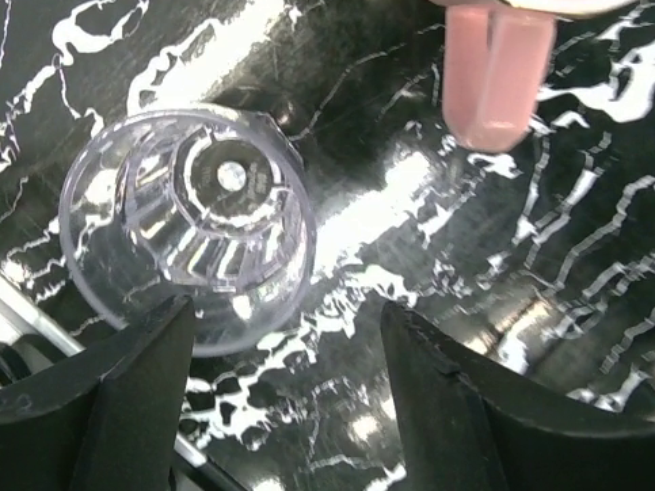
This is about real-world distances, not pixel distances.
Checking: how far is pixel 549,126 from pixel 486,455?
20.0 cm
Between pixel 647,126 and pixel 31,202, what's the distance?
29.2 cm
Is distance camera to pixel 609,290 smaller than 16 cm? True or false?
false
